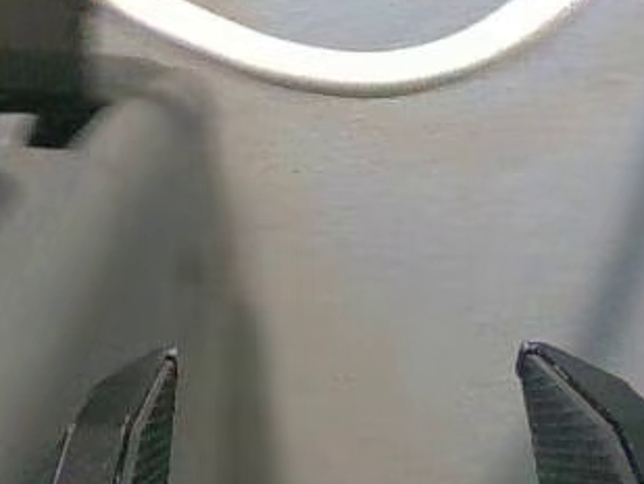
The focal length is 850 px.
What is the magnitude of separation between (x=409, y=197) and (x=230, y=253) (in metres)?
0.119

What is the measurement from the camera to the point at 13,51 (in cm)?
33.2

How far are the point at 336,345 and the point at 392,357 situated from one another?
0.123 ft

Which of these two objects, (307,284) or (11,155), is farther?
(307,284)

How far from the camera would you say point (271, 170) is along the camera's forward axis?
51.0 centimetres

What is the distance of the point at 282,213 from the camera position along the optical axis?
0.520 m

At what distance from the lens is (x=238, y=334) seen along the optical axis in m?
0.560

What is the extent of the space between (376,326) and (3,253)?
33.9 cm

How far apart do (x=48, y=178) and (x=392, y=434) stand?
0.362 metres

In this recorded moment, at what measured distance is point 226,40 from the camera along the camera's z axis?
319mm

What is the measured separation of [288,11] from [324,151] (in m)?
0.084

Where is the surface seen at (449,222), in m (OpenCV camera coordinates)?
(0.075, -0.012, 0.514)

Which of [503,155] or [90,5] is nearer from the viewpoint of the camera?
[90,5]

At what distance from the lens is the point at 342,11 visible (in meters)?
0.464

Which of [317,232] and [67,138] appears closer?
[67,138]

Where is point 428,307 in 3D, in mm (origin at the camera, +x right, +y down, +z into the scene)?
(66, 42, 539)

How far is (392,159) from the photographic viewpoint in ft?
1.641

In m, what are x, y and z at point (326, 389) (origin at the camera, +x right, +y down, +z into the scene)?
(0.002, 0.099, 0.569)

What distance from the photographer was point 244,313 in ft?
1.810

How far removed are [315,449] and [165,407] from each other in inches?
19.93

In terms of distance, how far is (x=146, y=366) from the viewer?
10.2 centimetres
